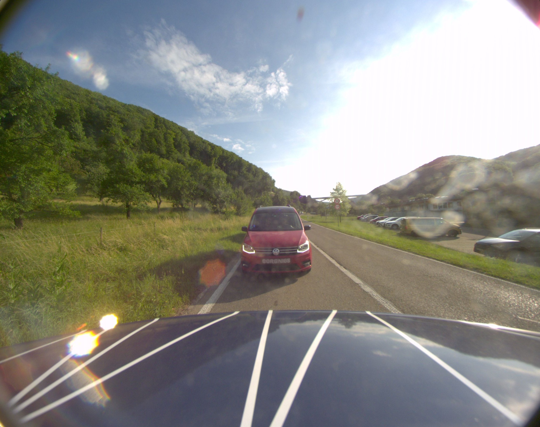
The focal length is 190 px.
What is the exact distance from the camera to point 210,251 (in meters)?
7.75

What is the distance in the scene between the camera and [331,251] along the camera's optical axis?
26.4ft

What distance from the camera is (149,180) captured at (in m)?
19.3

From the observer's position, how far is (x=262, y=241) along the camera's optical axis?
15.2ft

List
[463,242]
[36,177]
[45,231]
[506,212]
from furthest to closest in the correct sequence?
1. [506,212]
2. [463,242]
3. [45,231]
4. [36,177]

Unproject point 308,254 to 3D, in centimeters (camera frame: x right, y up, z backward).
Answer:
(87, -92, -449)

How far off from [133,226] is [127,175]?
18.0 ft

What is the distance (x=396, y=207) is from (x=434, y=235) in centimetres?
5954

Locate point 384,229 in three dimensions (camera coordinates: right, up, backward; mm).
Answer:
(16224, -1929, -27083)

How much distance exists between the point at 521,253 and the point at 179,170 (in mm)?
29874

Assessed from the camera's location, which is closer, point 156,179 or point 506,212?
point 156,179

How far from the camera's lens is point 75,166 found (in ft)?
126

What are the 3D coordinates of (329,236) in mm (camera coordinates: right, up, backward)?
(3963, -1413, -12957)

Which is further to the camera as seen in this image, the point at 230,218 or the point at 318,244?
the point at 230,218

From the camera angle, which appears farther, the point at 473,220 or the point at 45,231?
the point at 473,220

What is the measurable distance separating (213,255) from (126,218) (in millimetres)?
16935

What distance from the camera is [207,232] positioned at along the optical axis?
1545 cm

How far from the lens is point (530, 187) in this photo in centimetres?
2122

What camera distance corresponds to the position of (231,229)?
15.4 meters

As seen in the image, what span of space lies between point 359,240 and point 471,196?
107ft

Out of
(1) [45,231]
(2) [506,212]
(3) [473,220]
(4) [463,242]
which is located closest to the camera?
(1) [45,231]

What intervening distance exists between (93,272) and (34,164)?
8825 millimetres

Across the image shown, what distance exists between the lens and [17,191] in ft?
28.3
